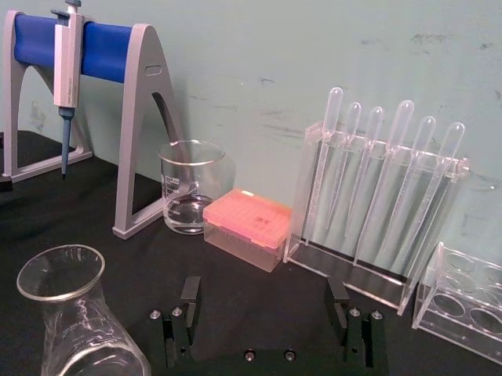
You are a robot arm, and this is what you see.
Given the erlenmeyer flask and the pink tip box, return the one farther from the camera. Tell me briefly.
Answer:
The pink tip box.
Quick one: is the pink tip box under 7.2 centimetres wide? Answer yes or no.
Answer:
No
